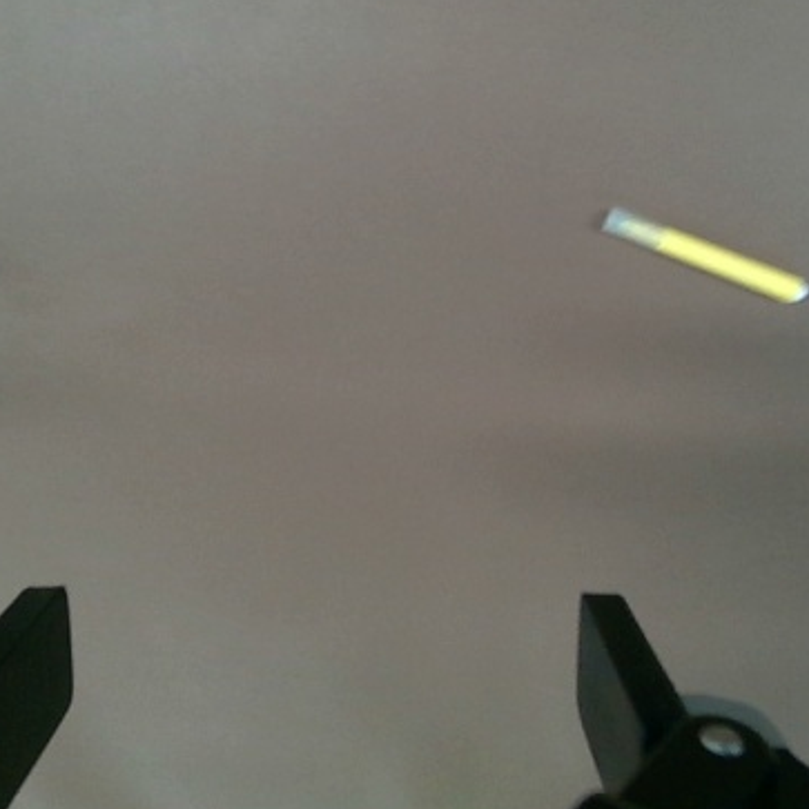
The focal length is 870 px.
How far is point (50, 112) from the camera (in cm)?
56.8
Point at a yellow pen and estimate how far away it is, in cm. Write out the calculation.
Pixel: (625, 226)
Edge pixels: (604, 218), (808, 296)
Span in the image = sqrt((808 - 604)^2 + (296 - 218)^2) = 218 px
Real span ≈ 13.9 cm
Distance = focal length * real span / span in the image = 870 * 13.9 / 218 = 55.5 cm
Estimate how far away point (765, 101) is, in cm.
52.6
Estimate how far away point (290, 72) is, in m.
0.548
